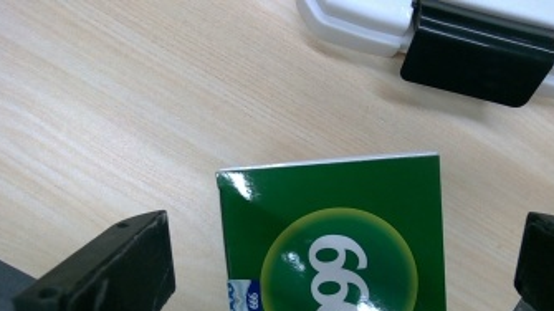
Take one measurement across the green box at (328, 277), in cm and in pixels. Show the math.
Actual size ≈ 7.4 cm
Edges: (228, 283), (443, 272)
Size in the image = √((443 - 228)² + (283 - 272)²) = 215 px
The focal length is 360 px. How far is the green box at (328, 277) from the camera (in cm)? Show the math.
Distance = focal length · actual size / size in the image = 360 · 7.4 / 215 = 12.4 cm
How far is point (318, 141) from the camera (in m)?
0.194
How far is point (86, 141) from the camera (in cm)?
19.0
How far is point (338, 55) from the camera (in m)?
0.190
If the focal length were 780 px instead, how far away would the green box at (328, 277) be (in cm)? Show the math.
Distance = focal length · actual size / size in the image = 780 · 7.4 / 215 = 26.8 cm
